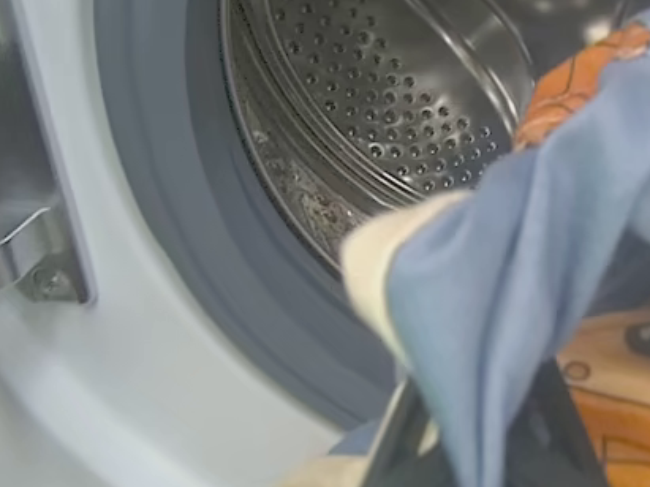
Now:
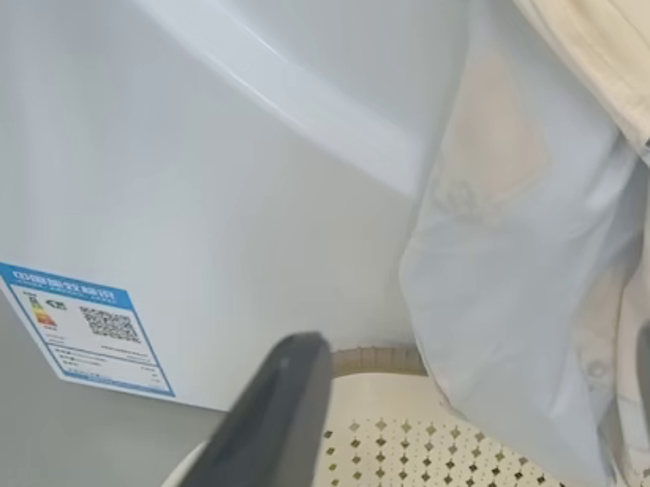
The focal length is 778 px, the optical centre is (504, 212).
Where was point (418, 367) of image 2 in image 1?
out of view
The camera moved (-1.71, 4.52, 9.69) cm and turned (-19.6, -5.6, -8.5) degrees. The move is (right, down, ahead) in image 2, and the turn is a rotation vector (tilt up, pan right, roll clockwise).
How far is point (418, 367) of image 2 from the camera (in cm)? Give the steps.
Same point in image 1: out of view, so can't triangulate
Depth by eye ≈ 33.9 cm
